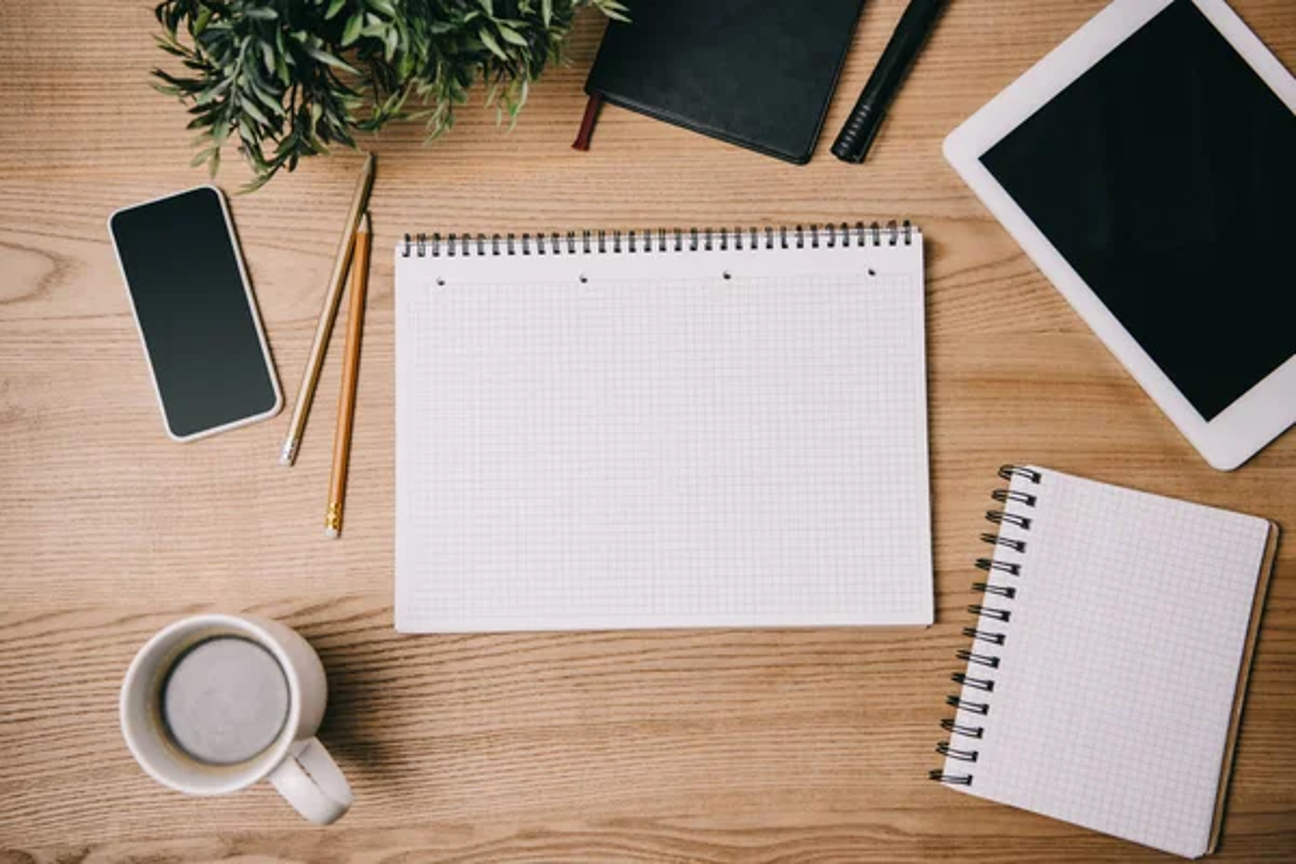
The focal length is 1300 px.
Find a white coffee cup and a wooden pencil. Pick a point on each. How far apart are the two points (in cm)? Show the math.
White coffee cup: at (273, 761), depth ≈ 64.4 cm
Wooden pencil: at (351, 376), depth ≈ 73.5 cm
Gap across the image ≈ 19.4 cm
Depth gap = 73.5 − 64.4 = 9.1 cm
Distance = √(gap across the image² + depth gap²) = √(19.4² + 9.1²) = 21.4 cm
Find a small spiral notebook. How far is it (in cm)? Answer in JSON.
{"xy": [659, 430], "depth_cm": 73.2}
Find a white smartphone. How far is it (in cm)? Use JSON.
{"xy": [195, 314], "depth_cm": 74.1}
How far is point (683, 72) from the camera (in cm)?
73.6
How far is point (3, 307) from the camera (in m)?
0.750
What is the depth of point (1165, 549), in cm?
71.4
